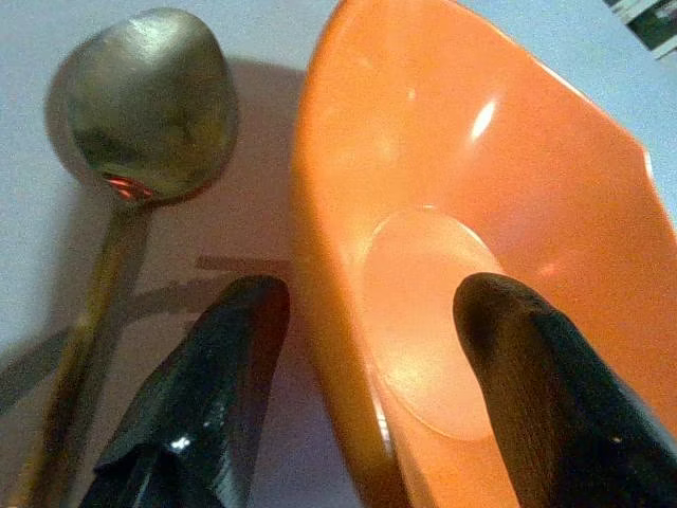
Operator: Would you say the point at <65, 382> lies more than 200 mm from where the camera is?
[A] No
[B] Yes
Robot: [A]
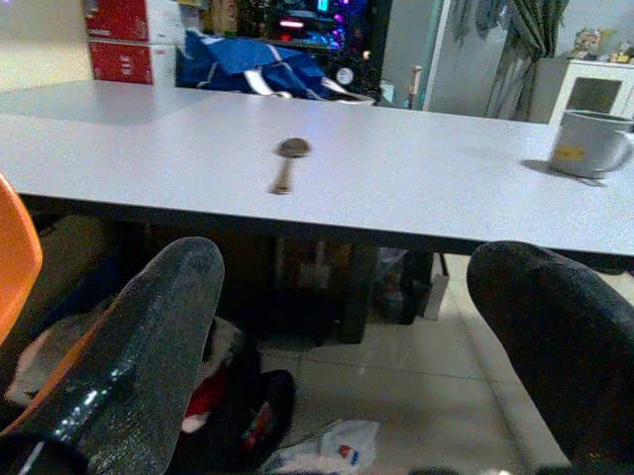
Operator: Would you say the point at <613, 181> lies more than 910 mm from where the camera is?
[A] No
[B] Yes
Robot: [A]
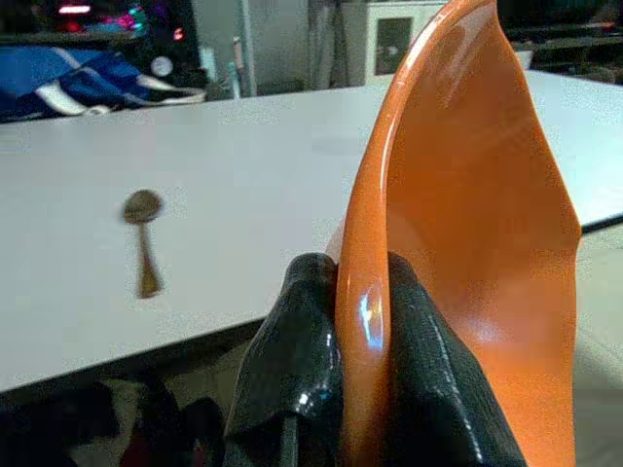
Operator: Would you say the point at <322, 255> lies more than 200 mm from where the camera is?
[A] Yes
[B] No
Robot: [B]
